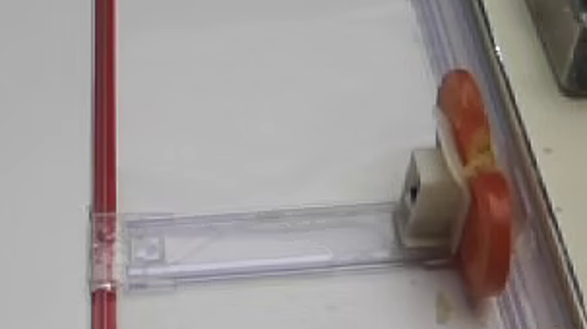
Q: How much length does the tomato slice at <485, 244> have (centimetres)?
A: 4.9 cm
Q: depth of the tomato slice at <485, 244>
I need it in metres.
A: 0.344 m
